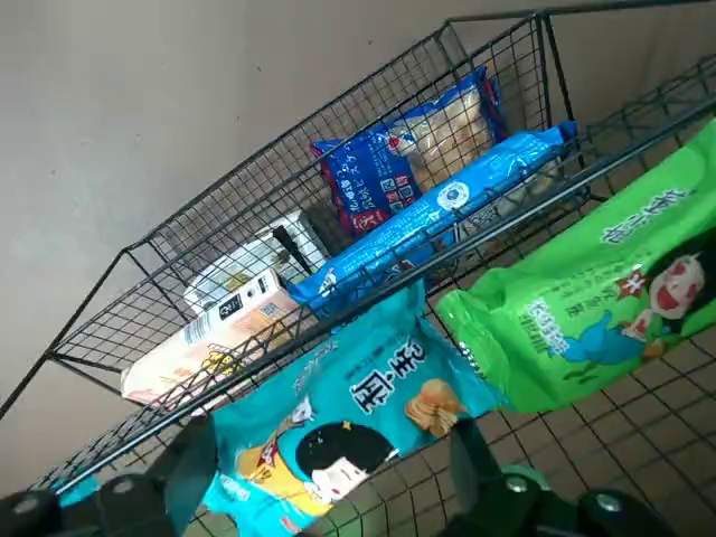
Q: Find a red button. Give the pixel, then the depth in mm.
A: not in frame
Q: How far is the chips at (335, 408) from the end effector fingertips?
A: 24 mm
